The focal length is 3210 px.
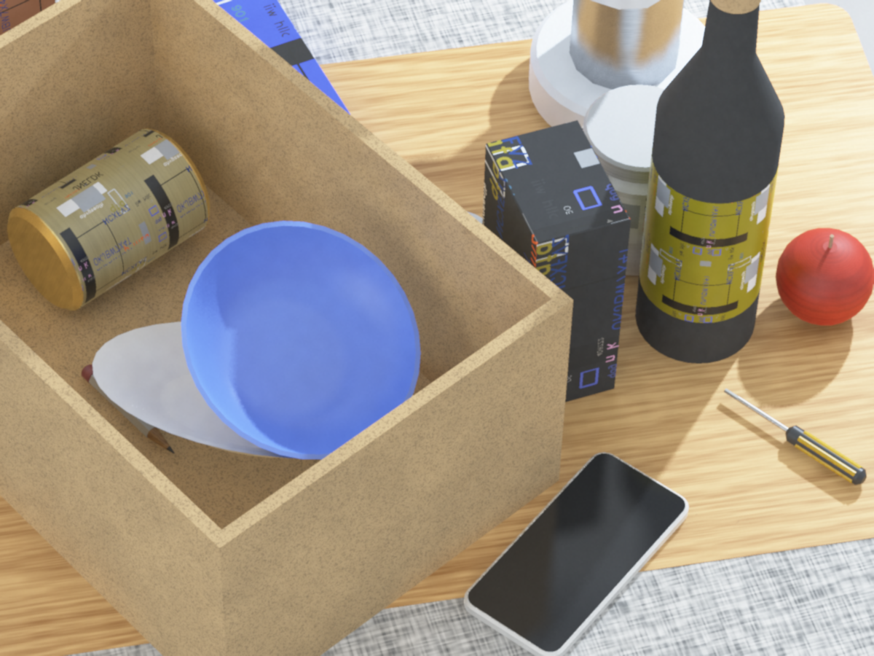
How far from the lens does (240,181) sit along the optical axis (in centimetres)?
204.8

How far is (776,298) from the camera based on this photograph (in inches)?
80.42

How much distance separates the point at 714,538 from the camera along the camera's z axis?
192.2 cm

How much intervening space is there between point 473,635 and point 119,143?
40.0cm

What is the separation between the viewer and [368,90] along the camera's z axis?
215.2 cm

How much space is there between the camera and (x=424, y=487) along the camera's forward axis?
1.828 metres

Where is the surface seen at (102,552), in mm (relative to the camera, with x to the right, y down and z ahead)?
(-193, 129, 1847)

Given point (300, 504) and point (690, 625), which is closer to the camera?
point (300, 504)

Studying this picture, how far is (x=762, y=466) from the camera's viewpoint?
1.957 m

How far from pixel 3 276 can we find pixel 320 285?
24.9 centimetres

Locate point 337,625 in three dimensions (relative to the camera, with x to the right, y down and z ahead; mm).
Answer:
(-57, 172, 1856)

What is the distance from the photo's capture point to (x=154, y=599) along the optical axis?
182.2cm

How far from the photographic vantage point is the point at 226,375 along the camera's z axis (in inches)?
73.37

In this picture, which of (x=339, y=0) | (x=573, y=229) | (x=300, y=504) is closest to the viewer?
(x=300, y=504)

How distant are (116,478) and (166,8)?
36.5cm

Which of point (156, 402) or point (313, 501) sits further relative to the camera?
point (156, 402)

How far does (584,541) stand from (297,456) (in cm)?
19.2
